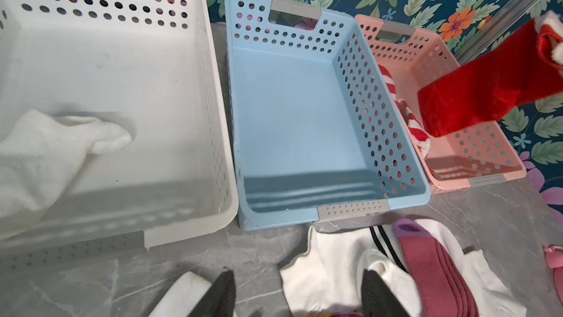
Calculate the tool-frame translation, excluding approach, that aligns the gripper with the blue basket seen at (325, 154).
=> 3.2 centimeters right and 8.0 centimeters down
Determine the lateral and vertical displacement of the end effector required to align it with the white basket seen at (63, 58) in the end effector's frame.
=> 27.4 centimeters left and 4.7 centimeters up
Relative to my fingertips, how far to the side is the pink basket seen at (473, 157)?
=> 30.2 centimeters right
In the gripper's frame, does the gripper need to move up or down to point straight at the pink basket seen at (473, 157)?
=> down
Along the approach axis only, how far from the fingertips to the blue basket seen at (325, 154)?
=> 24.3 centimeters
